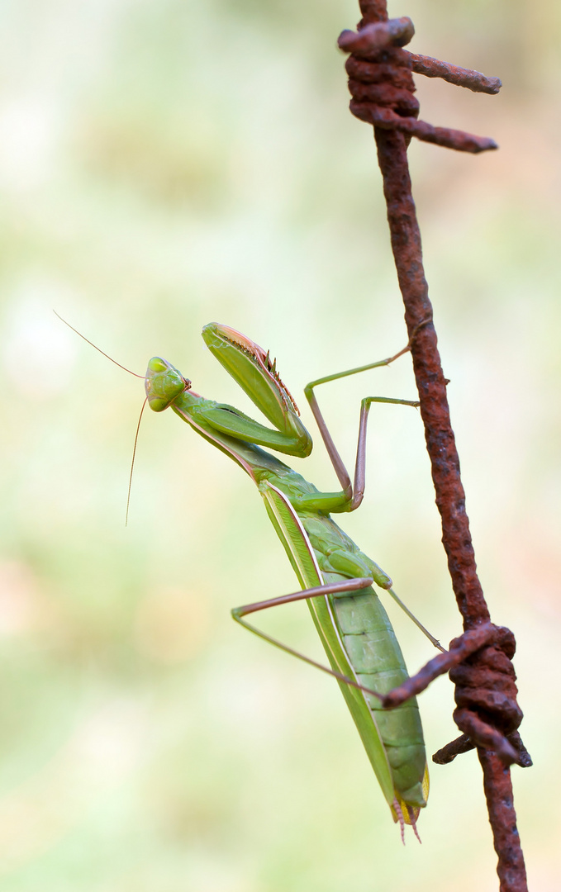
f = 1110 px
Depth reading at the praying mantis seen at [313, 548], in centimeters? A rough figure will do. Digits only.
13

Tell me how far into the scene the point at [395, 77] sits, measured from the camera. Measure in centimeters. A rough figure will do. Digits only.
10

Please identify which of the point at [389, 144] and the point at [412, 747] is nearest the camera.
point at [389, 144]

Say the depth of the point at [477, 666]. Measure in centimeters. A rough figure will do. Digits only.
10

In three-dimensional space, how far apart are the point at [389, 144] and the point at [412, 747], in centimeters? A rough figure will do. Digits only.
6

